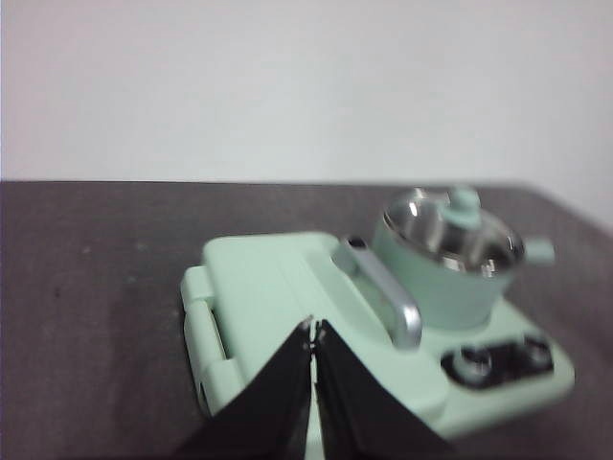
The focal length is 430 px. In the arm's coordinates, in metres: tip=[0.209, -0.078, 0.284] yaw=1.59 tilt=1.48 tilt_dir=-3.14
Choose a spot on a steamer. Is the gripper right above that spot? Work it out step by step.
Steamer: pixel (449, 278)
Going straight down, the gripper lands: below the image
Gap right in the image: about 0.155 m
Gap up in the image: about 0.265 m
Image right, in the arm's axes = (cos(yaw), sin(yaw)) = (cos(1.59), sin(1.59)) = (-0.019, 1.000)
Image up, in the arm's axes = (-sin(yaw), cos(yaw)) = (-1.000, -0.019)
Move = gap right * image right + gap up * image up = 0.155 * (-0.019, 1.000) + 0.265 * (-1.000, -0.019) = (-0.268, 0.150) m
New position = tip + move = (0.209, -0.078) + (-0.268, 0.150) = (-0.059, 0.072) m
Distance to move = sqrt((-0.268)^2 + 0.150^2) = 0.307 m
Lined up (within 0.02 m)? 0.307 >= 0.02, so no
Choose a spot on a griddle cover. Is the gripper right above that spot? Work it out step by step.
Griddle cover: pixel (273, 298)
Going straight down, the gripper lands: below the image
Gap right in the image: about -0.013 m
Gap up in the image: about 0.240 m
Image right, in the arm's axes = (cos(yaw), sin(yaw)) = (cos(1.59), sin(1.59)) = (-0.019, 1.000)
Image up, in the arm's axes = (-sin(yaw), cos(yaw)) = (-1.000, -0.019)
Move = gap right * image right + gap up * image up = -0.013 * (-0.019, 1.000) + 0.240 * (-1.000, -0.019) = (-0.240, -0.018) m
New position = tip + move = (0.209, -0.078) + (-0.240, -0.018) = (-0.031, -0.096) m
Distance to move = sqrt((-0.240)^2 + (-0.018)^2) = 0.241 m
Lined up (within 0.02 m)? 0.241 >= 0.02, so no
